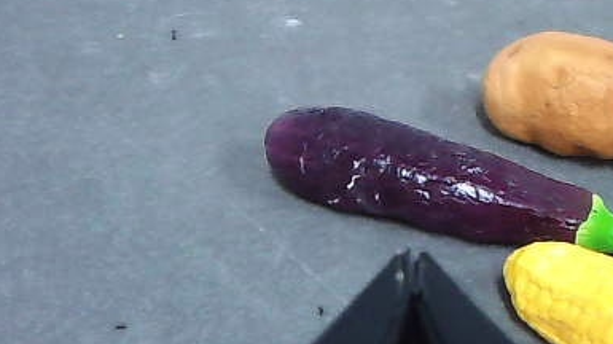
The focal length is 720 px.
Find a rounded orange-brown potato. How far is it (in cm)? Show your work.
Location: (567, 93)
Edges: (562, 153), (590, 37)
Size in the image = √((590 - 562)² + (153 - 37)²) = 119 px
Actual size ≈ 5.9 cm
Distance = focal length · actual size / size in the image = 720 · 5.9 / 119 = 35.7 cm
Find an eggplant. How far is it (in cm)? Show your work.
Location: (355, 161)
Edges: (443, 233), (465, 145)
Size in the image = √((465 - 443)² + (233 - 145)²) = 91 px
Actual size ≈ 4.0 cm
Distance = focal length · actual size / size in the image = 720 · 4.0 / 91 = 31.6 cm
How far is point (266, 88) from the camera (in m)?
0.42
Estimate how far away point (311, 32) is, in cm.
47.9
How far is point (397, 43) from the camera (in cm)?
47.1
